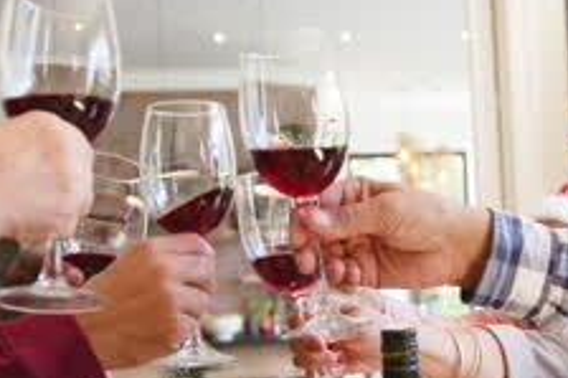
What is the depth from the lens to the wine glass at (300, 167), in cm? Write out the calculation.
Opposite edges: (275, 35), (340, 328)
Actual size across the line of sight ≈ 27.4 cm
Apparent size = sqrt((340 - 275)^2 + (328 - 35)^2) = 300 px
Focal length ≈ 980 px
Distance from the camera = focal length * actual size / apparent size = 980 * 27.4 / 300 = 89.5 cm
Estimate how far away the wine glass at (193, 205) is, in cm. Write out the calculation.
Opposite edges: (186, 100), (186, 369)
Actual size across the line of sight ≈ 26.1 cm
Apparent size = 369 - 100 = 269 px
Distance from the camera = focal length * actual size / apparent size = 980 * 26.1 / 269 = 95.1 cm
